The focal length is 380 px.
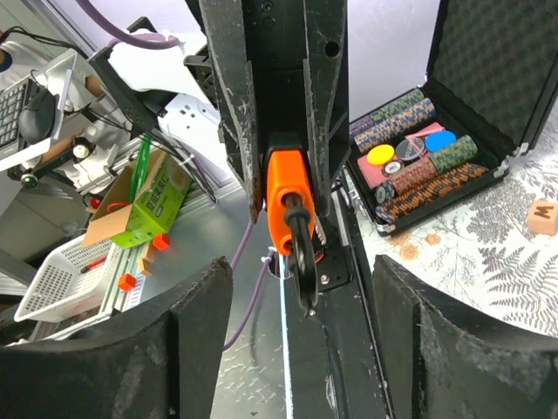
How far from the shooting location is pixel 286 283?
0.620 m

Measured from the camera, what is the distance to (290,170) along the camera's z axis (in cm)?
16.0

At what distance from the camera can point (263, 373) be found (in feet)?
1.751

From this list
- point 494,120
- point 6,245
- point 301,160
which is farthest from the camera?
point 6,245

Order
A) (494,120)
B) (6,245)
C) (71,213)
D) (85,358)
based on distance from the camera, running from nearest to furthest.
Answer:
(85,358)
(494,120)
(6,245)
(71,213)

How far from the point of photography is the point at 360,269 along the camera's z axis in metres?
0.563

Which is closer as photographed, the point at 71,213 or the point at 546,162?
the point at 546,162

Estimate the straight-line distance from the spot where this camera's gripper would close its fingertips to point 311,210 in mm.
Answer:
21

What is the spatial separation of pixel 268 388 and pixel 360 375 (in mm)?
135

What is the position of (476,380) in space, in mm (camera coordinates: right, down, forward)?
(30, 26, 55)

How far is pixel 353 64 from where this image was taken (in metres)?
0.724

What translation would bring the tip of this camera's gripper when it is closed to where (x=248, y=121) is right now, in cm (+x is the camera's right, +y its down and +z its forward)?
(-2.4, -6.1, 2.8)

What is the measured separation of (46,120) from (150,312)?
679 millimetres

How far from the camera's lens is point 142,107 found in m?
0.515

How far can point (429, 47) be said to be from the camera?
0.700 metres

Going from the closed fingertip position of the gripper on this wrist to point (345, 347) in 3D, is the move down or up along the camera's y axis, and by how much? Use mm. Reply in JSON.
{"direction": "down", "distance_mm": 163}

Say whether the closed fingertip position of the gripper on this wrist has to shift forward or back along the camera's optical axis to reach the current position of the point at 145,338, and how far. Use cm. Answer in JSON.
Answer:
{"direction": "back", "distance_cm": 7.7}

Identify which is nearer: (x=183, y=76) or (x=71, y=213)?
(x=183, y=76)

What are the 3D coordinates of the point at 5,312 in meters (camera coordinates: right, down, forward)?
(-1.646, 0.619, 2.365)

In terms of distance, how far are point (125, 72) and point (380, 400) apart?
49.4 cm

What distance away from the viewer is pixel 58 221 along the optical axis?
9.734 feet

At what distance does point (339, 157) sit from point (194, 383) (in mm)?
152

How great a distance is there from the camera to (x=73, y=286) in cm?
124.2

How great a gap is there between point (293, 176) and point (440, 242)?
43.1 centimetres

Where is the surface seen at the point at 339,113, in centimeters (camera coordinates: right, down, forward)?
(3.4, -5.4, 21.1)

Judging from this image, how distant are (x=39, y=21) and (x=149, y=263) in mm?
498
